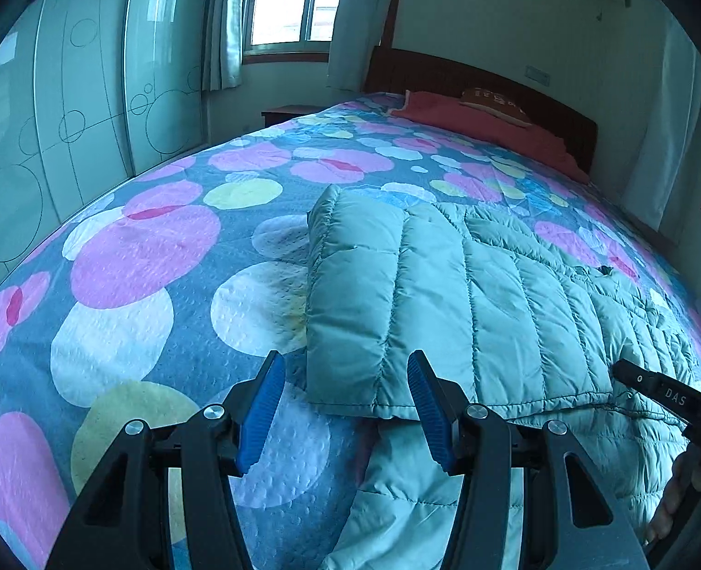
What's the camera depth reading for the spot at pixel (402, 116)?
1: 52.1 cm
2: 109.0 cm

2

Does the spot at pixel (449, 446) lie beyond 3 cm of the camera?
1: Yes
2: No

1

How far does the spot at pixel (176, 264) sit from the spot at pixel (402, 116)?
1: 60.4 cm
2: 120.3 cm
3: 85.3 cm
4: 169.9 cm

2

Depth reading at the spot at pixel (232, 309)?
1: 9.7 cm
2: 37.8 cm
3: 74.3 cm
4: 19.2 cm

4

